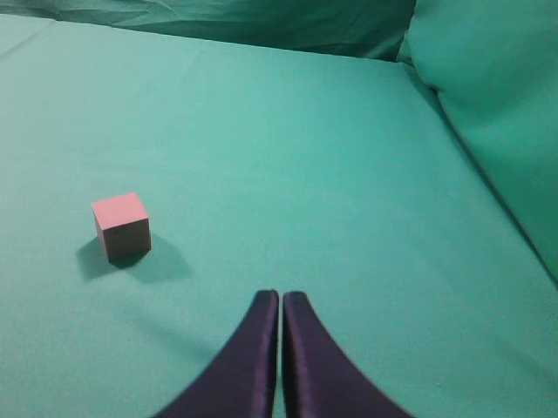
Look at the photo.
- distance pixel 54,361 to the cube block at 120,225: 86 millimeters.
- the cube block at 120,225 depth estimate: 279 millimeters.
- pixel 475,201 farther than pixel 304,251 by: 65 millimeters.
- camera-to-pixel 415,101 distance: 540 millimeters.
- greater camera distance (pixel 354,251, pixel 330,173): Pixel 330,173.
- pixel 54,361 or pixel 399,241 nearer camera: Pixel 54,361.
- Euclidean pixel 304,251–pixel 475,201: 172 millimeters.
